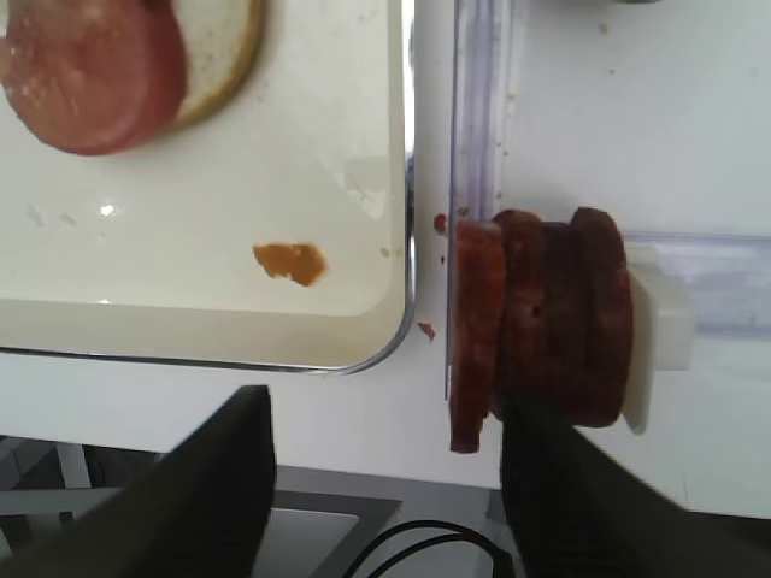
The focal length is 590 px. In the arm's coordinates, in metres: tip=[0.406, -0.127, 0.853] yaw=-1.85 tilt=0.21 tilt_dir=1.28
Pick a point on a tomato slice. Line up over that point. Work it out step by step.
Tomato slice: pixel (94, 69)
Spot straight below the gripper: (438, 251)
Gap right in the image ~ -0.101 m
Gap up in the image ~ 0.058 m
Image right, in the arm's axes = (cos(yaw), sin(yaw)) = (cos(-1.85), sin(-1.85)) = (-0.276, -0.961)
Image up, in the arm's axes = (-sin(yaw), cos(yaw)) = (0.961, -0.276)
Move = gap right * image right + gap up * image up = -0.101 * (-0.276, -0.961) + 0.058 * (0.961, -0.276) = (0.084, 0.081) m
Target = tip + move = (0.406, -0.127) + (0.084, 0.081) = (0.490, -0.046) m
Length of the move = sqrt(0.084**2 + 0.081**2) = 0.117 m
Lined up before moving (within 0.02 m)? 0.117 >= 0.02, so no
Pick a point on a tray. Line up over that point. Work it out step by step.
Tray: pixel (127, 259)
Spot straight below the gripper: (438, 251)
Gap right in the image ~ -0.117 m
Gap up in the image ~ -0.011 m
Image right, in the arm's axes = (cos(yaw), sin(yaw)) = (cos(-1.85), sin(-1.85)) = (-0.276, -0.961)
Image up, in the arm's axes = (-sin(yaw), cos(yaw)) = (0.961, -0.276)
Move = gap right * image right + gap up * image up = -0.117 * (-0.276, -0.961) + (-0.011) * (0.961, -0.276) = (0.022, 0.115) m
Target = tip + move = (0.406, -0.127) + (0.022, 0.115) = (0.428, -0.012) m
Length of the move = sqrt(0.022**2 + 0.115**2) = 0.117 m
Lined up before moving (within 0.02 m)? 0.117 >= 0.02, so no
